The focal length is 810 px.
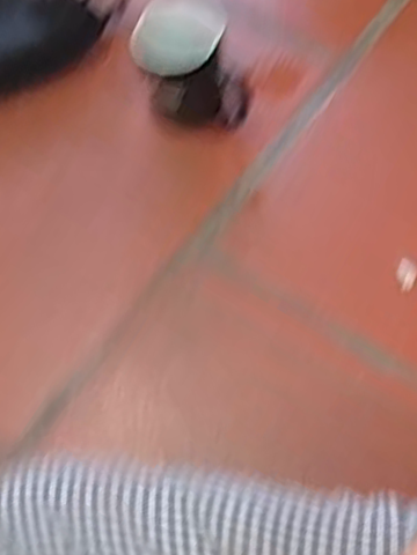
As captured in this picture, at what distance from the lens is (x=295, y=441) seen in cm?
70.5

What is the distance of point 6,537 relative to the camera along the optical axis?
0.49 metres

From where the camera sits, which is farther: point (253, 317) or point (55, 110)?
point (55, 110)

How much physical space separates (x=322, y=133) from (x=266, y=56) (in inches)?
3.96

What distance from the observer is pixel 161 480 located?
501 mm

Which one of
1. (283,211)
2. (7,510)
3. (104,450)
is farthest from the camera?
(283,211)

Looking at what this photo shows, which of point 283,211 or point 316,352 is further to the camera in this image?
point 283,211

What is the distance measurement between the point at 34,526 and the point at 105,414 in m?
0.21

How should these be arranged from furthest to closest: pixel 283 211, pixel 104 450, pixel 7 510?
pixel 283 211
pixel 104 450
pixel 7 510

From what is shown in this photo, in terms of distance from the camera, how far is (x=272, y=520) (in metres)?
0.48

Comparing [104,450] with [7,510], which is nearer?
[7,510]

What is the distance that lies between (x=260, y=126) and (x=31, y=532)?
1.587 ft

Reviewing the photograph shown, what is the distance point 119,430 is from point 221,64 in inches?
14.17

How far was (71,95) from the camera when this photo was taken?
33.06 inches

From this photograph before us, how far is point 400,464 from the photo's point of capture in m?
0.69

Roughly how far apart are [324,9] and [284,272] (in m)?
0.37

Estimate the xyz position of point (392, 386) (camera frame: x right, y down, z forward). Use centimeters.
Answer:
(16.2, 9.7, 70.9)

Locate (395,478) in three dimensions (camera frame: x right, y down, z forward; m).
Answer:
(0.161, 0.173, 0.688)

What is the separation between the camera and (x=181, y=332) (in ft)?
2.36

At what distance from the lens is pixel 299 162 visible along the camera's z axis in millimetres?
831

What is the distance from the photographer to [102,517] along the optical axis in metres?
0.48

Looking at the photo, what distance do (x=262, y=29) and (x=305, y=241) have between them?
9.34 inches

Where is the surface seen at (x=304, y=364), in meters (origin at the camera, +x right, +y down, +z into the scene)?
(0.085, 0.079, 0.721)
